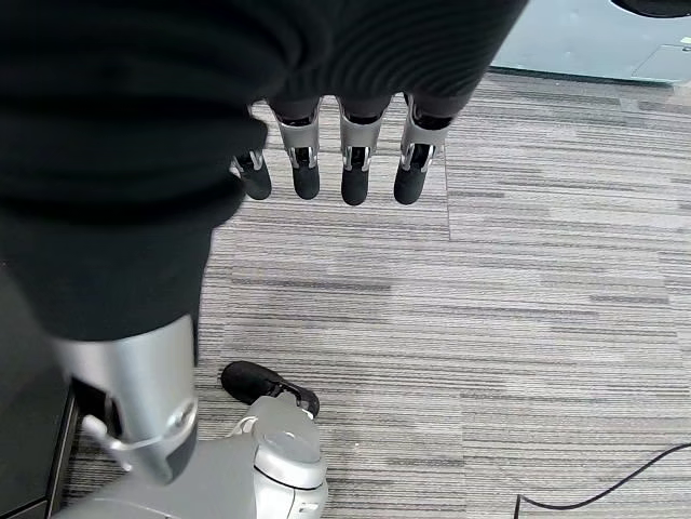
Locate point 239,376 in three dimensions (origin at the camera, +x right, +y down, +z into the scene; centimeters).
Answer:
(-16.0, 17.4, 59.4)

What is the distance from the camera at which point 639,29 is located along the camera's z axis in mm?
672

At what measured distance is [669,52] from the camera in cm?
70.6

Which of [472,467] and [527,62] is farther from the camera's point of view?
[527,62]

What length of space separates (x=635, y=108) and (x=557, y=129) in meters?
0.220

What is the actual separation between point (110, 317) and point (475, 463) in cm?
66.1

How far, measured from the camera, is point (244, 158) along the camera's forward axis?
0.129 m

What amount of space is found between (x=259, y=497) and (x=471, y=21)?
34.2 centimetres

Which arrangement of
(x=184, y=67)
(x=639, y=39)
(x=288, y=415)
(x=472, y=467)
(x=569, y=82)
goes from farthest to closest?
1. (x=569, y=82)
2. (x=639, y=39)
3. (x=472, y=467)
4. (x=288, y=415)
5. (x=184, y=67)

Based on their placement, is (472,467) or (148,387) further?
(472,467)

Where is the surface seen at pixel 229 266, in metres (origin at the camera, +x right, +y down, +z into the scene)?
(-0.203, -0.021, 0.683)

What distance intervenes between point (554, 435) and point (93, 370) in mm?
727

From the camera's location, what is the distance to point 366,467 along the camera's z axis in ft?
1.876

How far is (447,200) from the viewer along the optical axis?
733 millimetres

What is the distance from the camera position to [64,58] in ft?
0.135

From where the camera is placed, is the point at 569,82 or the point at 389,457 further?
the point at 569,82

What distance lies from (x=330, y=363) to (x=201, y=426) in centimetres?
25.0

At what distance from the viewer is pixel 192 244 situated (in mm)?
66

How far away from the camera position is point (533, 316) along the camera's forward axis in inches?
25.94

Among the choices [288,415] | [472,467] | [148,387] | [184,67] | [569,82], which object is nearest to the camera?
[184,67]

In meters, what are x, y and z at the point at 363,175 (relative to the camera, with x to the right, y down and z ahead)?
(0.018, -0.055, 0.186)

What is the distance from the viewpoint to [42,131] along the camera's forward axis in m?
0.045

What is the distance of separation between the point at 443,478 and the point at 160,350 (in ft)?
2.073
